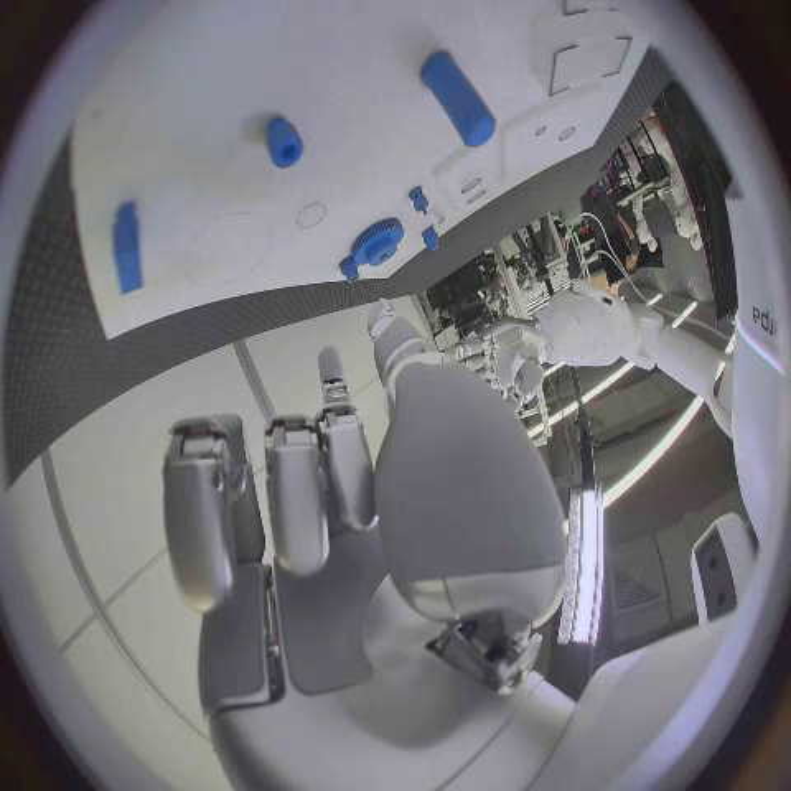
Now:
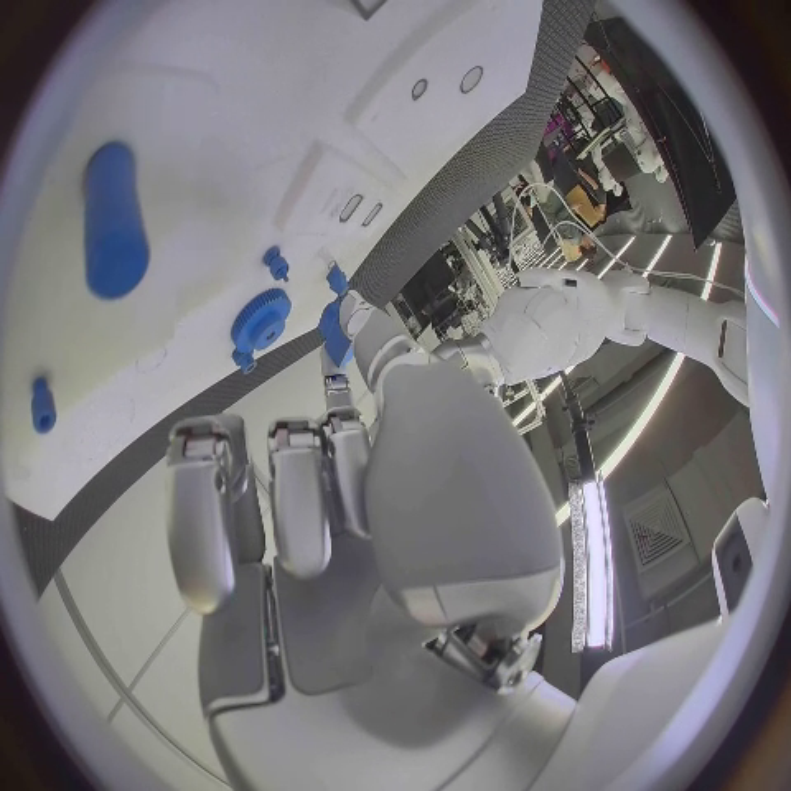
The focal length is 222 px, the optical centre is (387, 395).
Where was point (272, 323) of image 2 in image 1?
[387, 246]
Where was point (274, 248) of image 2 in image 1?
[418, 188]
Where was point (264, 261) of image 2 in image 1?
[410, 194]
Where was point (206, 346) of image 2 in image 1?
[335, 240]
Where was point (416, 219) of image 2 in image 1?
[489, 215]
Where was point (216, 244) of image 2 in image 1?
[404, 159]
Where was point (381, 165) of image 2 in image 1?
[499, 165]
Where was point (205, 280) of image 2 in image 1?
[380, 180]
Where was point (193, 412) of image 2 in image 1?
[277, 308]
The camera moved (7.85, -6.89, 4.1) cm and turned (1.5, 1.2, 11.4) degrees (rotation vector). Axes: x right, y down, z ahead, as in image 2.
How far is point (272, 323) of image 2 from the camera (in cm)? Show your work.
In image 1: (387, 246)
Lens distortion: too large to triangulate
Depth ≈ 18.2 cm
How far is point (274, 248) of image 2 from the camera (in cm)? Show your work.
In image 1: (418, 188)
Lens distortion: too large to triangulate
Depth ≈ 13.5 cm
